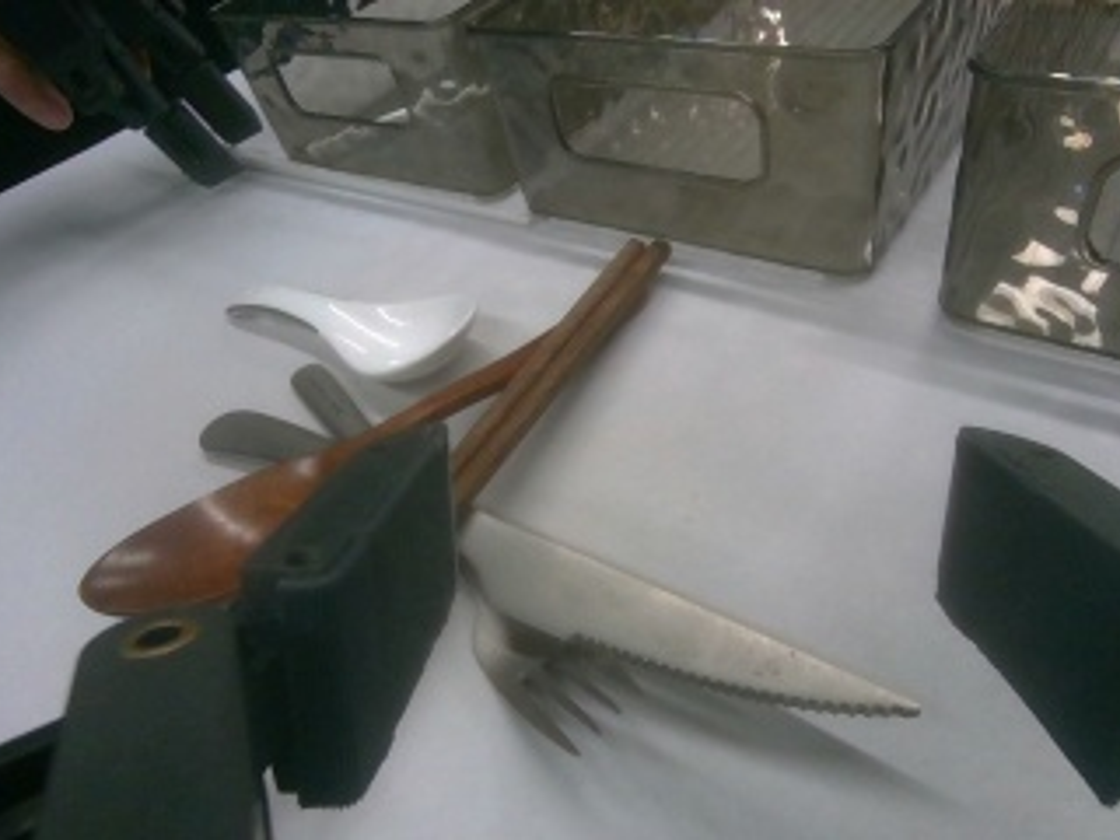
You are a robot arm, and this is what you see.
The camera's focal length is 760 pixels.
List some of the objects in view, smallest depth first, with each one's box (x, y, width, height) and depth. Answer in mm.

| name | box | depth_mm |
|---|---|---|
| silver fork | [200, 364, 437, 392] | 173 |
| silver serrated knife | [462, 508, 458, 210] | 180 |
| brown wooden spoon | [80, 242, 588, 374] | 184 |
| clear gray plastic bin | [469, 0, 535, 273] | 227 |
| silver serrated knife | [200, 410, 132, 52] | 248 |
| brown wooden chopstick | [452, 242, 216, 269] | 257 |
| white ceramic spoon | [228, 287, 248, 95] | 258 |
| clear gray plastic bin | [214, 0, 300, 196] | 321 |

